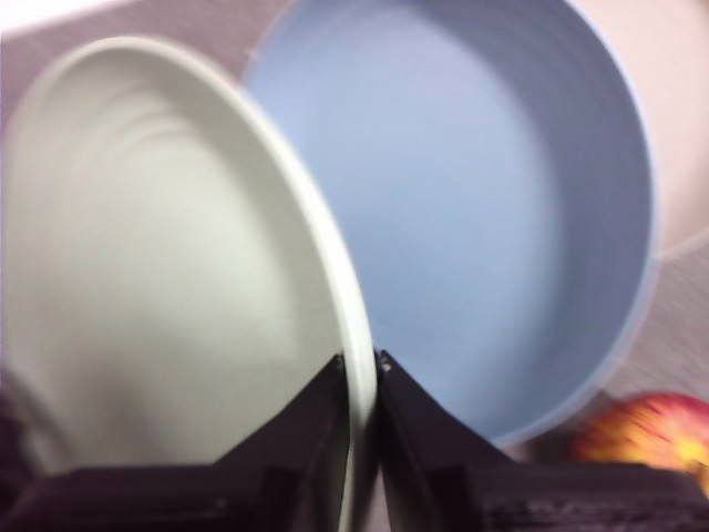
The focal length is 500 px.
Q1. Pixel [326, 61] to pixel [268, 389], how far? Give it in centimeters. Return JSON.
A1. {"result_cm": 15.4}

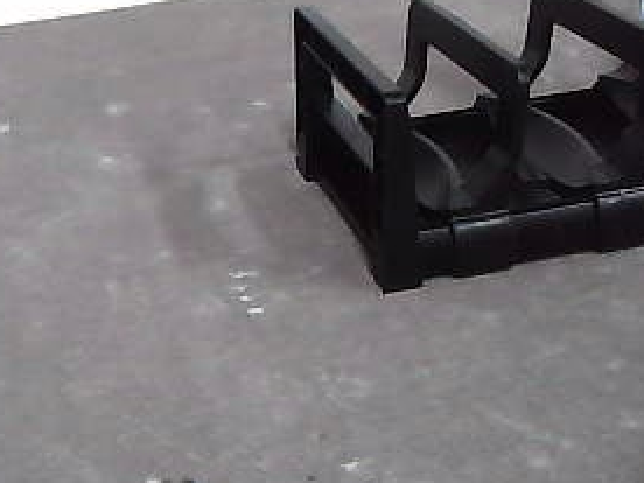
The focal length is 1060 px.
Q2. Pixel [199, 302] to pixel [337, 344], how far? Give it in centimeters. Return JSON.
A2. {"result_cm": 6.1}

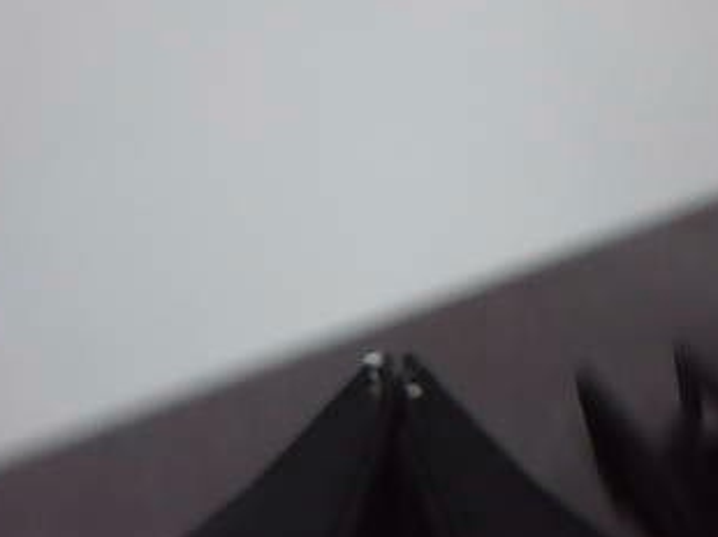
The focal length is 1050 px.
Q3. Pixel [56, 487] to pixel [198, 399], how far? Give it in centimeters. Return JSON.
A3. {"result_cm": 12.0}

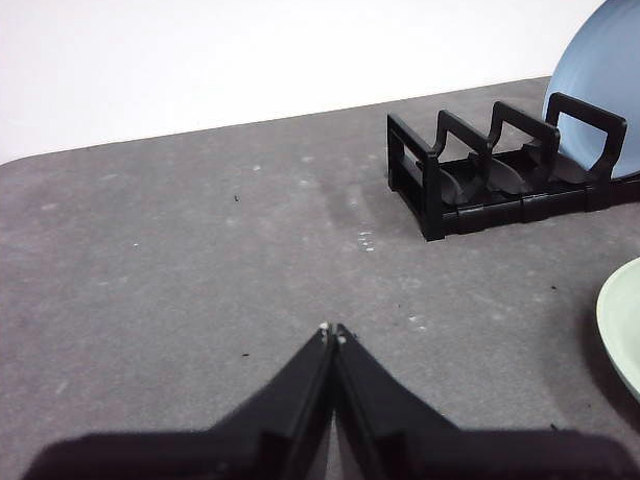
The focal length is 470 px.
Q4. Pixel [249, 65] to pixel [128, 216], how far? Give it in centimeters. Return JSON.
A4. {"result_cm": 34.5}

